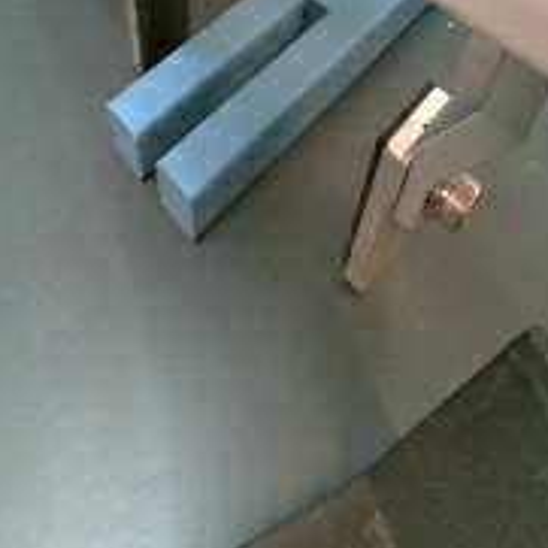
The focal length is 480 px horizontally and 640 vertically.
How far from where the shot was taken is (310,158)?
0.152 m

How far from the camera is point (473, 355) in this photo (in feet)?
0.420

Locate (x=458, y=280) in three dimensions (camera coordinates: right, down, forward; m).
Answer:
(0.051, 0.001, 0.137)

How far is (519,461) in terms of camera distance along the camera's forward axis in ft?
0.290

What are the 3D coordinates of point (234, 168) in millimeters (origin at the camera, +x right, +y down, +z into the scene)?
(-11, -23, 133)

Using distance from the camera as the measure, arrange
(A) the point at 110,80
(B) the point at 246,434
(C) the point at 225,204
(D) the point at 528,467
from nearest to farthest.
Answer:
1. (D) the point at 528,467
2. (B) the point at 246,434
3. (C) the point at 225,204
4. (A) the point at 110,80

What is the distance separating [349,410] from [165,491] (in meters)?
0.046

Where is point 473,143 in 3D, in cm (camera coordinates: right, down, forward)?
(3.9, -1.9, 9.7)

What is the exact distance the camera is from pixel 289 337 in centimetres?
12.6

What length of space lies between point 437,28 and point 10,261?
16.3 cm

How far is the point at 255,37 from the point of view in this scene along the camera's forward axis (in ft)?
0.503

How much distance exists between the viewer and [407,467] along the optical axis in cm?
10.1

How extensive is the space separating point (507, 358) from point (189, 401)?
69 mm

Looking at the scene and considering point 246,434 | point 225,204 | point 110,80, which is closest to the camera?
point 246,434

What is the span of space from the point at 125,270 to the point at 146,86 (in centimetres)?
4.4

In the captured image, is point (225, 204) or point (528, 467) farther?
point (225, 204)

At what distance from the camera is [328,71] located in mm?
149

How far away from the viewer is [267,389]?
0.120 meters

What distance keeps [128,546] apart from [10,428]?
0.037 meters

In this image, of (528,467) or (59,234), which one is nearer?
(528,467)

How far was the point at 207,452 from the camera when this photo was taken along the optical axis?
11.2cm

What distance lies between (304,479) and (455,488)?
3.2 cm
